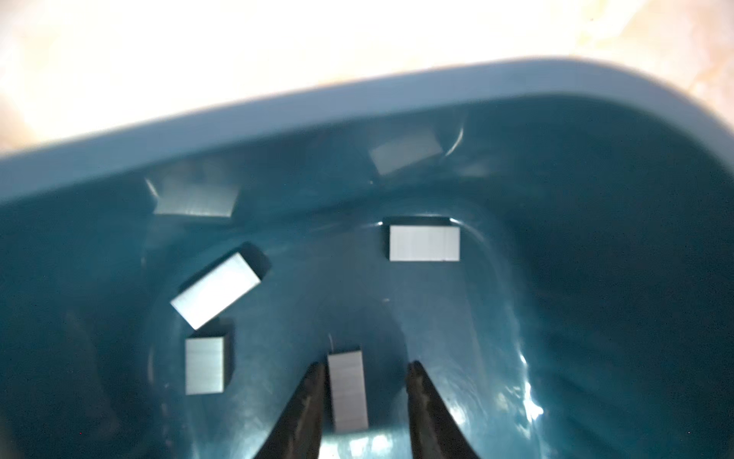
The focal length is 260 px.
What's the 3D distance point <544, 419> to point <355, 334>? Measure in mm. Digits only. Answer: 85
is the camera less than 30mm away from point <444, 436> Answer: Nope
How far does the camera sit from point <355, 334>? Measure in mm. Digits only. Answer: 97
What's the camera depth reading for point <525, 326>? Measure in mm. Digits only. Answer: 103
For this image, determine the depth of point <305, 328>. Measure in mm. Digits only. Answer: 95
